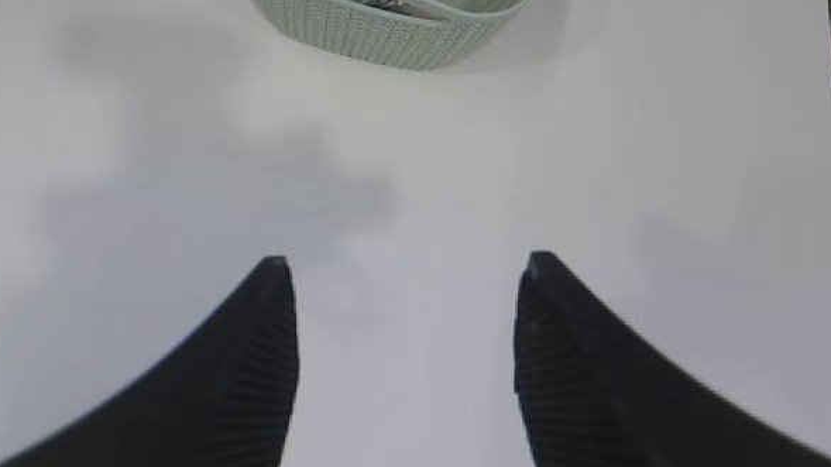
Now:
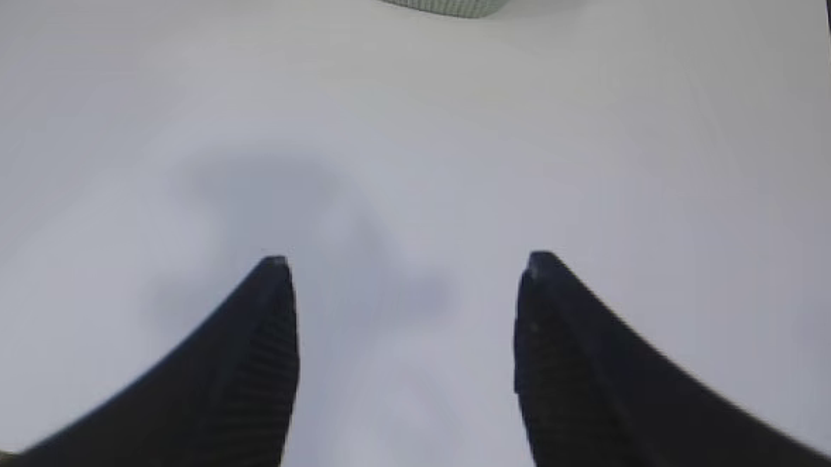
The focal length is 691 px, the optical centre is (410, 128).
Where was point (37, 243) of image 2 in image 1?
out of view
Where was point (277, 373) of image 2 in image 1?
on the gripper
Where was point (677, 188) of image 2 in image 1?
[670, 310]
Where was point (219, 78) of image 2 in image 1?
[61, 155]
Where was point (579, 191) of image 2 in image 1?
hidden
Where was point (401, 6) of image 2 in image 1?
[326, 50]
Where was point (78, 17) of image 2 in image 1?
out of view
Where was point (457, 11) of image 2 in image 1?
[402, 64]
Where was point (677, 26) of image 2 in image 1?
[670, 86]
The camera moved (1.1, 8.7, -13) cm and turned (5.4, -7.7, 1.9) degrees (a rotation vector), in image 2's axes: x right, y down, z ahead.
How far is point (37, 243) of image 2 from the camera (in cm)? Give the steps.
Same point in image 1: out of view, so can't triangulate
Estimated depth ≈ 43.0 cm
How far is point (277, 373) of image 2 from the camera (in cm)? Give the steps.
Same point in image 1: it moves with the camera, so can't triangulate
Estimated depth ≈ 10.1 cm
